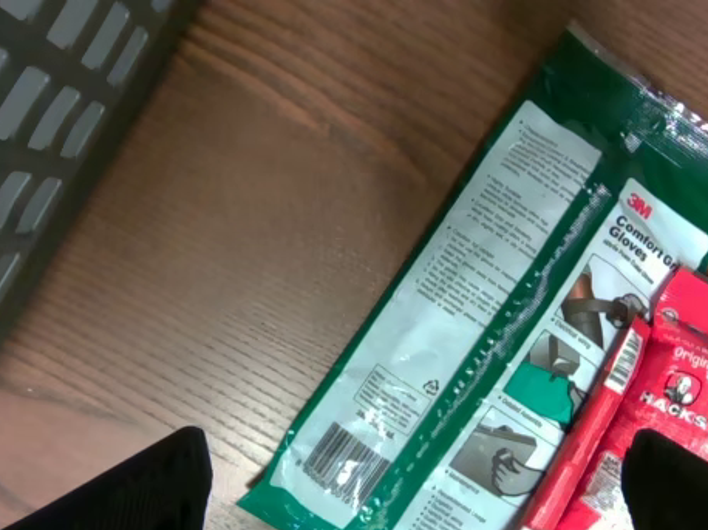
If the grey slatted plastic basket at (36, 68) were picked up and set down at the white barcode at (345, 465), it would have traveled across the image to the right.
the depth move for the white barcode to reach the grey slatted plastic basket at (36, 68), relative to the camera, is closer
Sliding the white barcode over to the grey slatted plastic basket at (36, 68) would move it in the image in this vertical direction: up.
